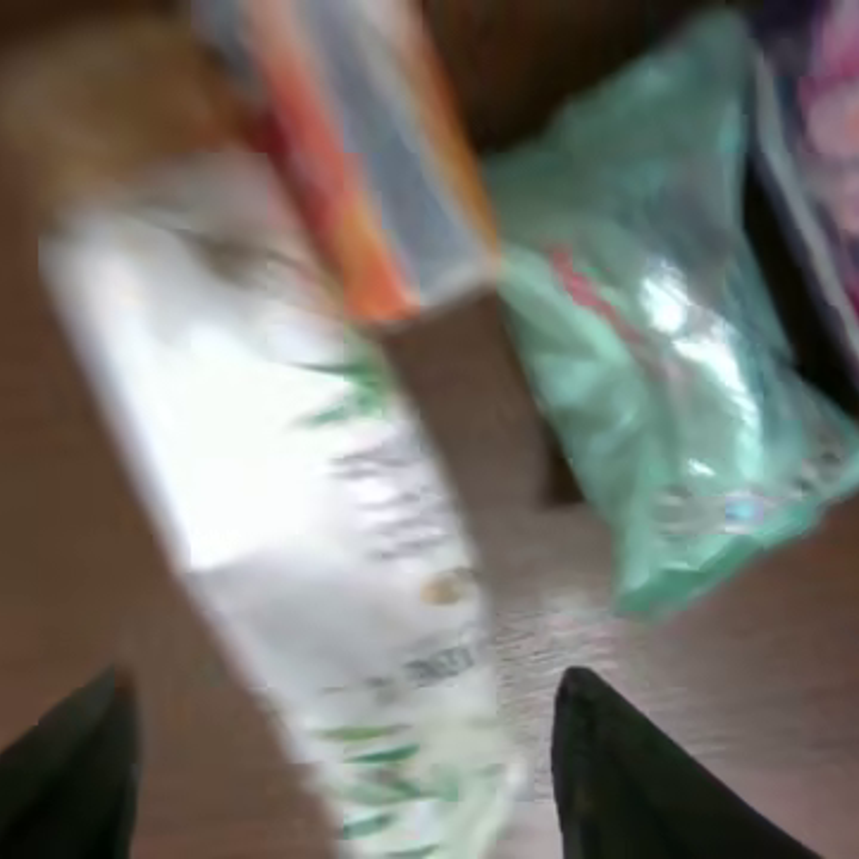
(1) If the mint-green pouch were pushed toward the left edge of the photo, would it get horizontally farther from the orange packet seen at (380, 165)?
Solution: No
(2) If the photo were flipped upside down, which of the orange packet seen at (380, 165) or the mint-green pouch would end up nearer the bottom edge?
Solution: The orange packet
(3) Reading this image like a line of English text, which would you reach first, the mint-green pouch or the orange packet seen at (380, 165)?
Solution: The orange packet
